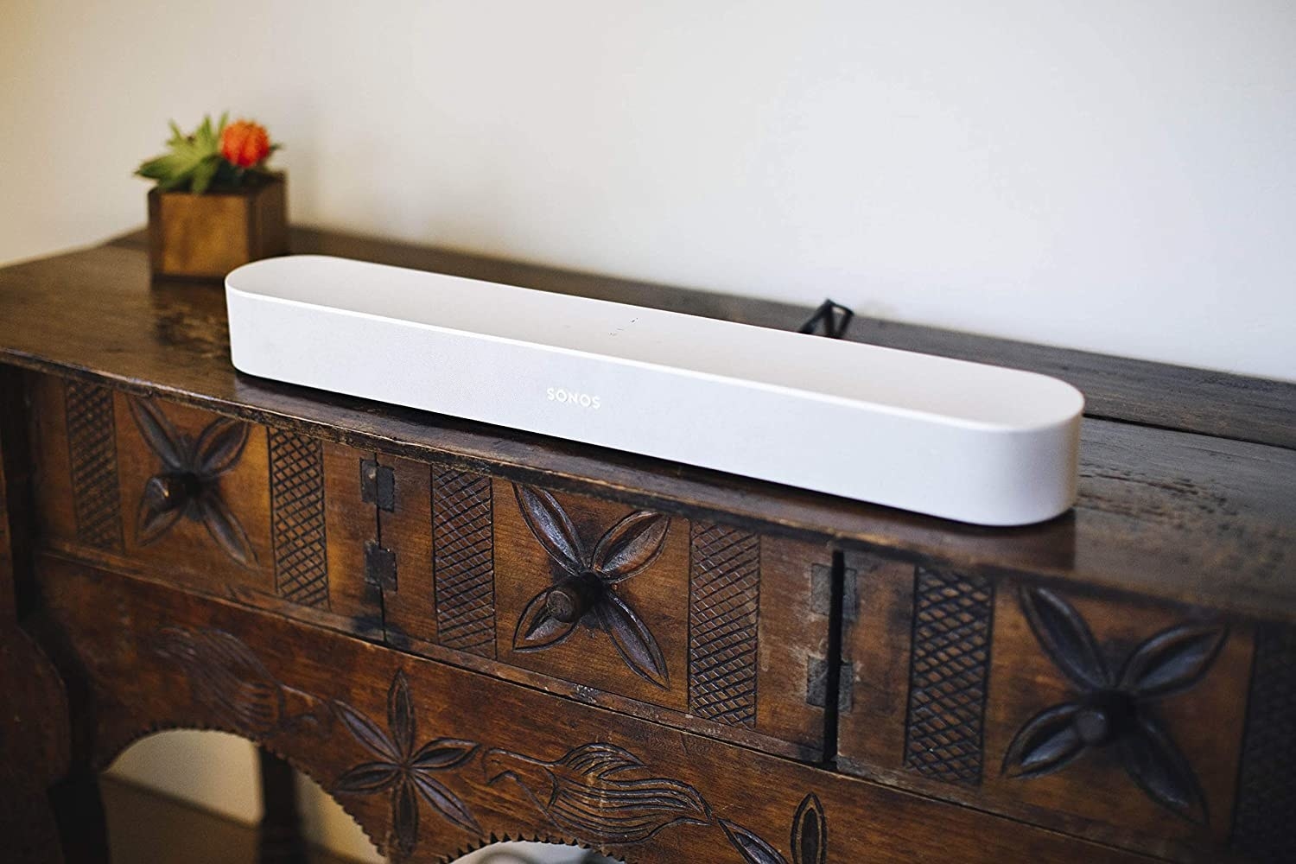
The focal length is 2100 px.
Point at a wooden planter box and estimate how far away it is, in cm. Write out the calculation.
Position in the image: (217, 230)
Opposite edges: (149, 245), (287, 212)
Apparent size = √((287 − 149)² + (245 − 212)²) = 142 px
True size ≈ 12.4 cm
Distance from the camera = focal length × true size / apparent size = 2100 × 12.4 / 142 = 183.4 cm
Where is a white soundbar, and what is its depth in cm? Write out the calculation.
Position in the image: (666, 385)
Opposite edges: (225, 295), (1075, 462)
Apparent size = √((1075 − 225)² + (462 − 295)²) = 866 px
True size ≈ 59.5 cm
Distance from the camera = focal length × true size / apparent size = 2100 × 59.5 / 866 = 144.3 cm
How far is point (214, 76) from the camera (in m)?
2.04
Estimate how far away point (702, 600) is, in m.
1.45
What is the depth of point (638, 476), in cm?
143.3
